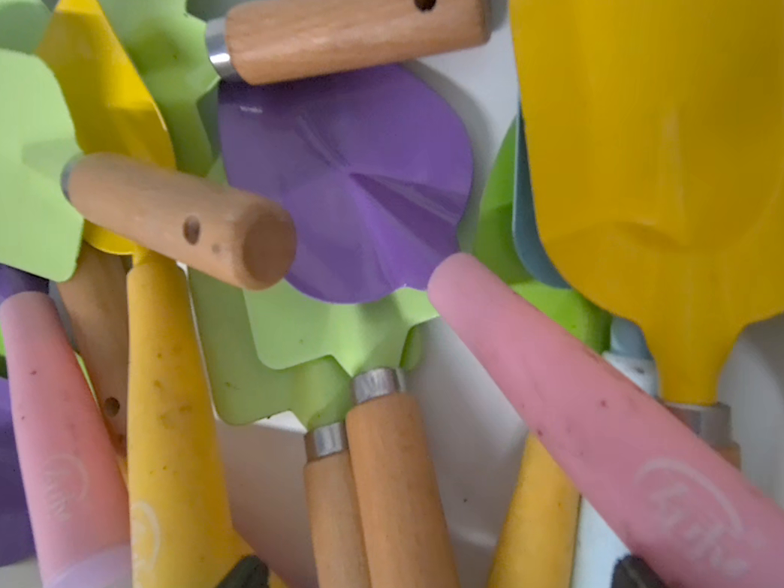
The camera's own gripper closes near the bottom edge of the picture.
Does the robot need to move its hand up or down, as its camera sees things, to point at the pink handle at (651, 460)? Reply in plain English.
To face the pink handle at (651, 460) head-on, the arm should shift in its camera frame up.

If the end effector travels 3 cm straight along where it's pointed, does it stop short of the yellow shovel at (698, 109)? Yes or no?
yes

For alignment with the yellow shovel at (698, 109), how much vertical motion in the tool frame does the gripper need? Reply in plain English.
In the tool frame, the up-or-down offset from the tool line to the yellow shovel at (698, 109) is 7.3 cm up.

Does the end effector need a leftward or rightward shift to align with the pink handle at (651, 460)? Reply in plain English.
To bring the tool in line with the pink handle at (651, 460), nudge it right.

